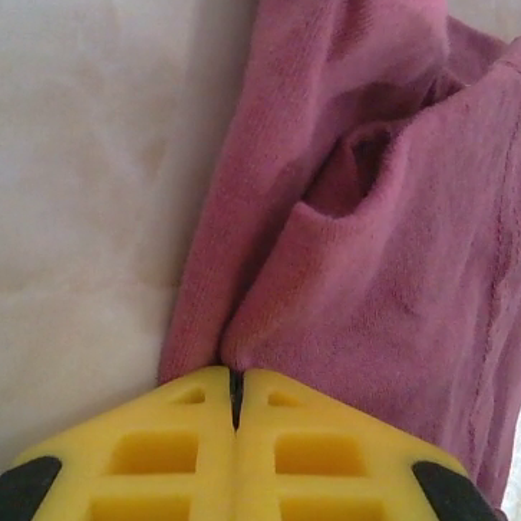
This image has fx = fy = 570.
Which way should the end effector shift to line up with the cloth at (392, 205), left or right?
right

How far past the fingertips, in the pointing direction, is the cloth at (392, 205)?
~0.028m

